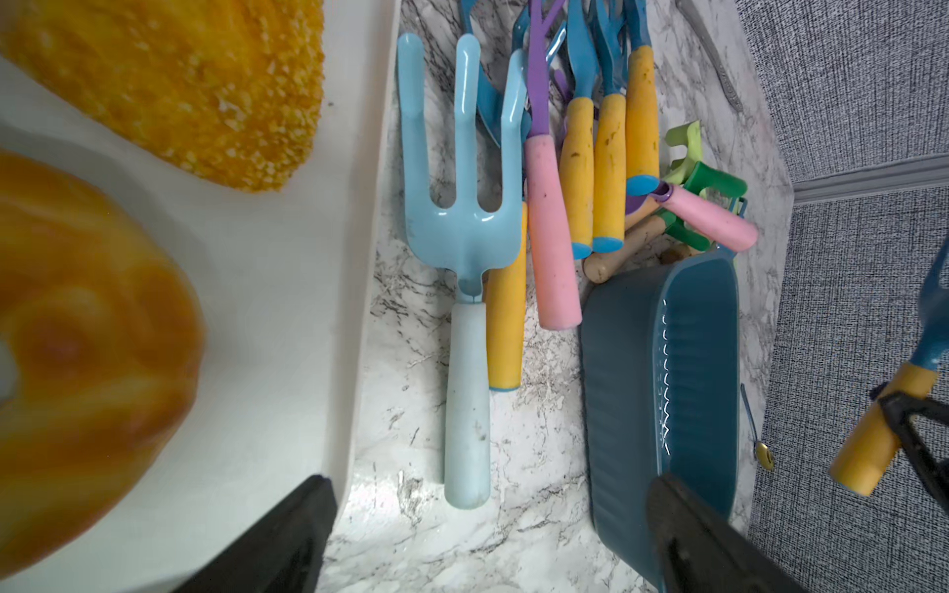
1. Is the pale-blue rake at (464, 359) or the white tray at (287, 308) nearer my end effector?
Among the pale-blue rake and the white tray, the end effector's fingertips are closer to the pale-blue rake.
